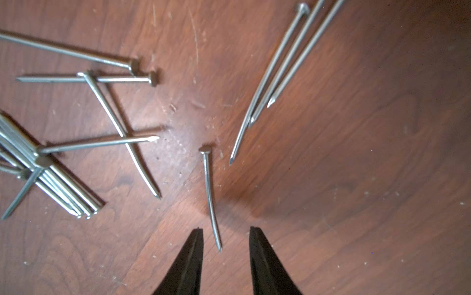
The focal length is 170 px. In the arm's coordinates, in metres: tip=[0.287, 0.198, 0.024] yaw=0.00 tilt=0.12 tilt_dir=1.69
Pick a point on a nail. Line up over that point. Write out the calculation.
Nail: at (205, 150)
Going straight down, the gripper lands at: (228, 220)
Gap right in the image ≈ -0.013 m
Gap up in the image ≈ 0.047 m
Image right, in the arm's axes = (cos(yaw), sin(yaw)) = (cos(0.00), sin(0.00)) = (1.000, 0.000)
Image up, in the arm's axes = (-sin(yaw), cos(yaw)) = (0.000, 1.000)
Move = gap right · image right + gap up · image up = -0.013 · (1.000, 0.000) + 0.047 · (0.000, 1.000) = (-0.013, 0.047) m
New position = tip + move = (0.287, 0.198) + (-0.013, 0.047) = (0.274, 0.245) m
Distance to move = √((-0.013)² + 0.047²) = 0.049 m
Lined up already (within 0.02 m)? 0.049 ≥ 0.02, so no
